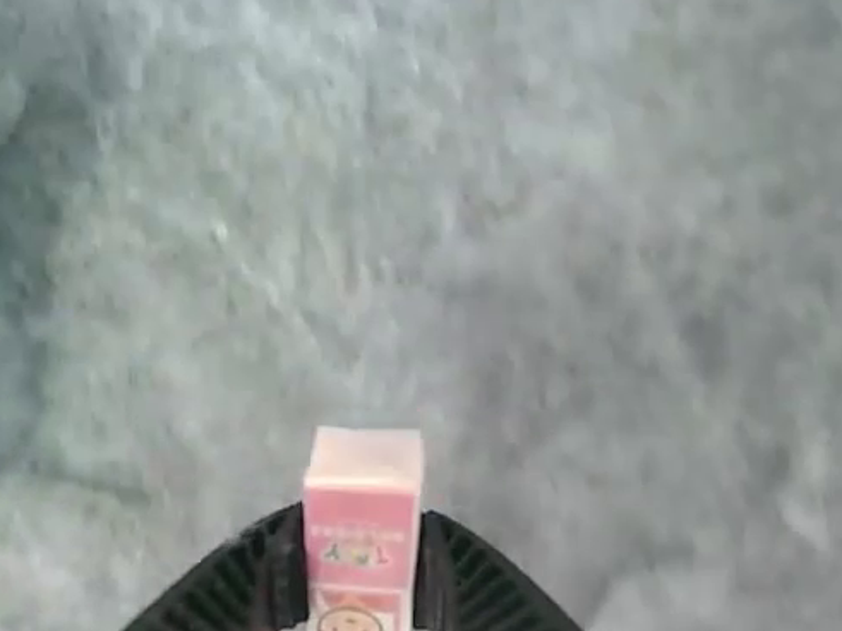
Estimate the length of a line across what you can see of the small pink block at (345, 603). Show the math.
True size ≈ 1.7 cm
Edges: (310, 601), (411, 607)
Size in the image = √((411 - 310)² + (607 - 601)²) = 101 px
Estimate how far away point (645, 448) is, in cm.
17.7
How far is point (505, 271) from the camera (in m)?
0.169
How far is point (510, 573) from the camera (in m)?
0.116
